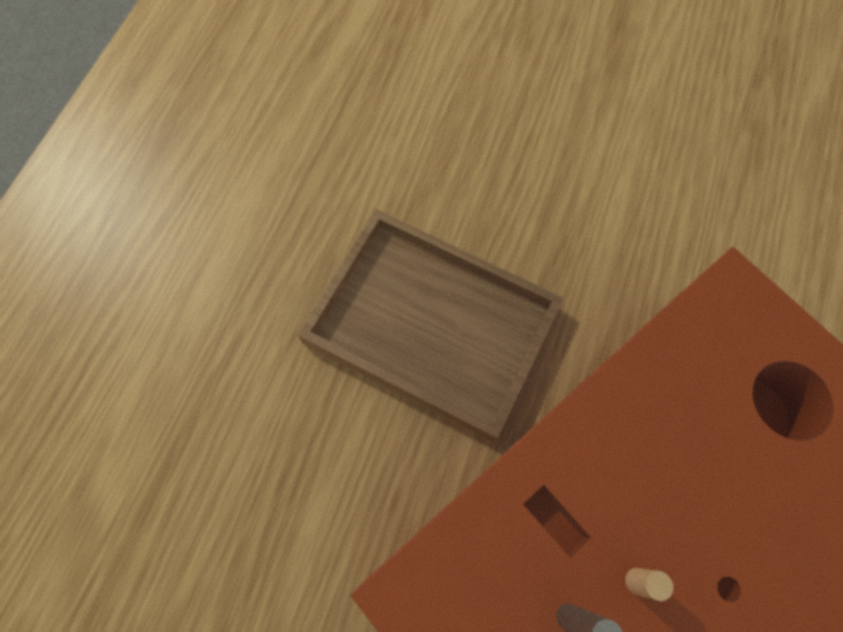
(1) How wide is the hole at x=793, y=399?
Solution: 2.8 cm
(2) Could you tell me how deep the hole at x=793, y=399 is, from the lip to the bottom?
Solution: 2.7 cm
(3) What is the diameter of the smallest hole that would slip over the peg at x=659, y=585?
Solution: 0.8 cm
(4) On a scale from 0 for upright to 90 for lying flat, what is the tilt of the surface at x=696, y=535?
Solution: 90 deg
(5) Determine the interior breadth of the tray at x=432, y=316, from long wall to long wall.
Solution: 6.2 cm
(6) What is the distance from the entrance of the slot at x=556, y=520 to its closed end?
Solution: 0.9 cm
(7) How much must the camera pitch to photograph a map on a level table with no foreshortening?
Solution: 20 deg
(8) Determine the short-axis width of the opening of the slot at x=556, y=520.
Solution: 0.9 cm
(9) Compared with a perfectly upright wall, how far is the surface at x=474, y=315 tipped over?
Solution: 90 deg
